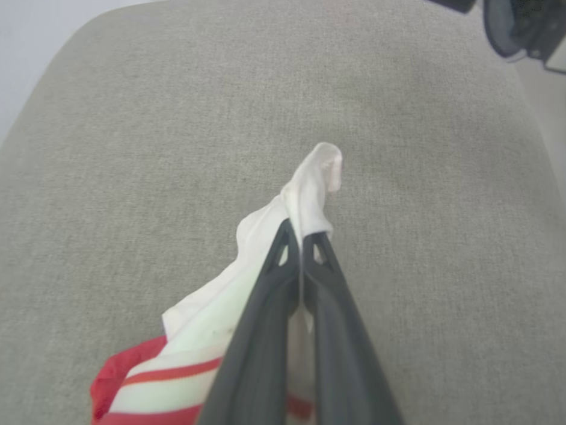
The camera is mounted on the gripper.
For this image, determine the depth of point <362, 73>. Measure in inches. 9.7
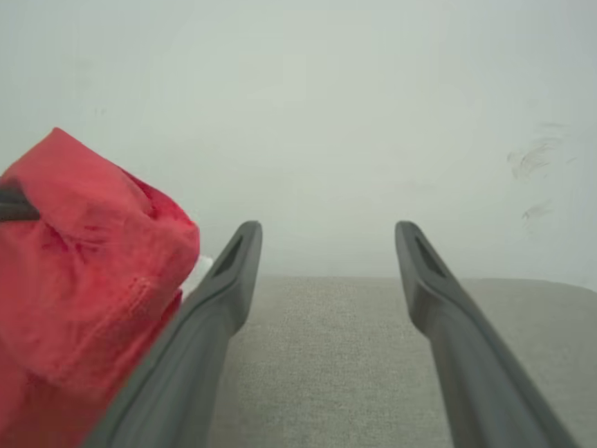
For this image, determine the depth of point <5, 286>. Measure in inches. 5.8
